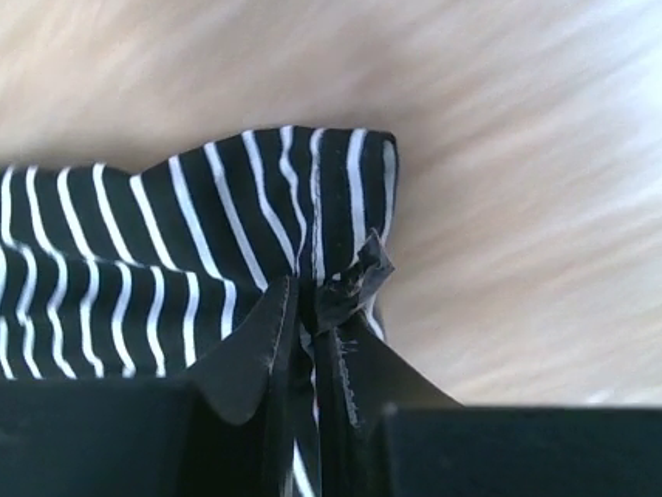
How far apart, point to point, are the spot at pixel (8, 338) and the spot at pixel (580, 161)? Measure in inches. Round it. 7
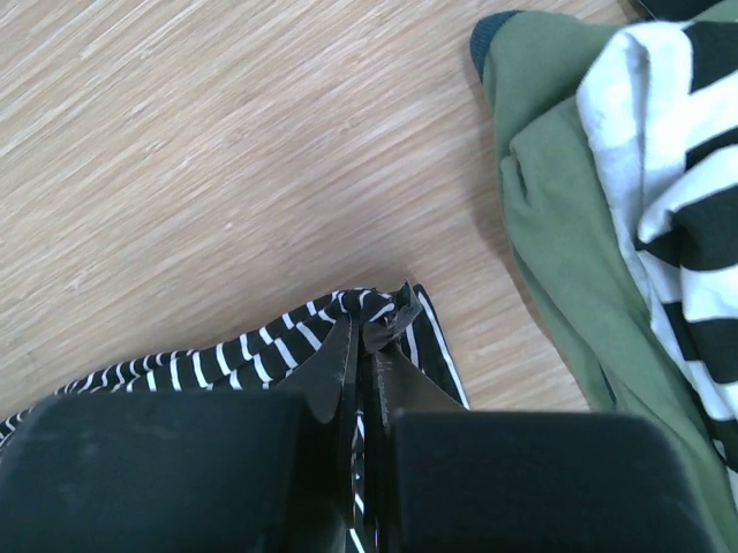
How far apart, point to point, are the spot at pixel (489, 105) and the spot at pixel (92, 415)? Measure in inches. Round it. 7
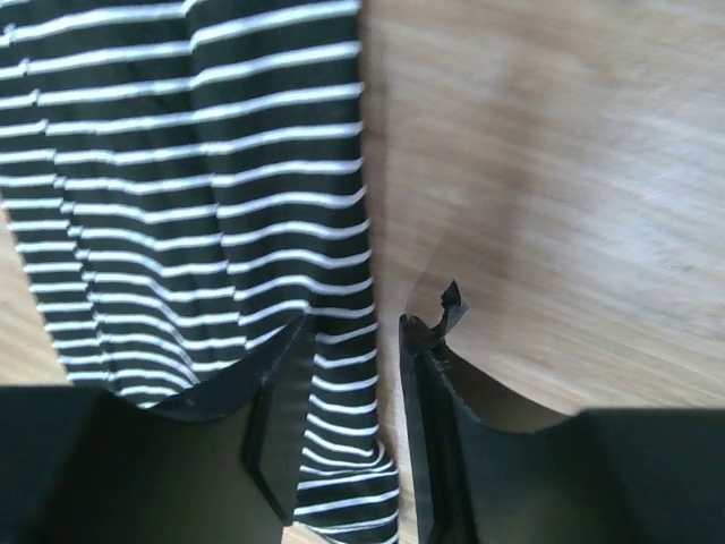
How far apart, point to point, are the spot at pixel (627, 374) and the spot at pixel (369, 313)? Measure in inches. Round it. 3
